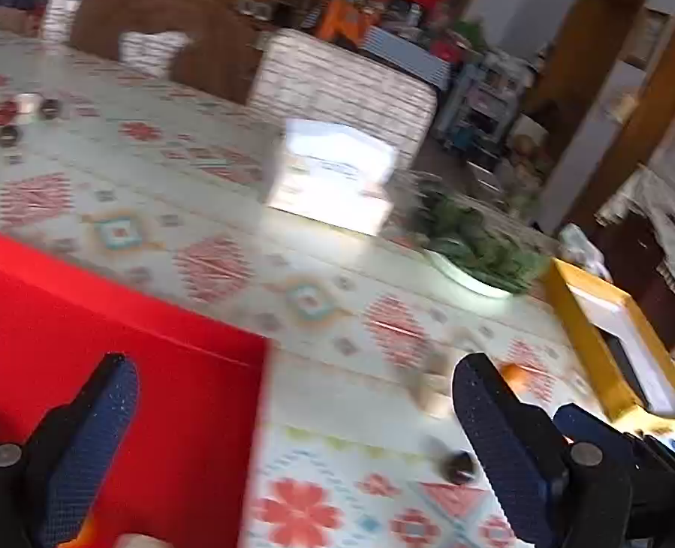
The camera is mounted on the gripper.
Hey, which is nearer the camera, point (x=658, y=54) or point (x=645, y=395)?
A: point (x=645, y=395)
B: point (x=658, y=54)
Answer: A
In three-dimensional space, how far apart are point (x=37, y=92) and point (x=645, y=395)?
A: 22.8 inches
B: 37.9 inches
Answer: B
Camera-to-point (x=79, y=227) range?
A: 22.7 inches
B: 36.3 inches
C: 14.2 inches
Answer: C
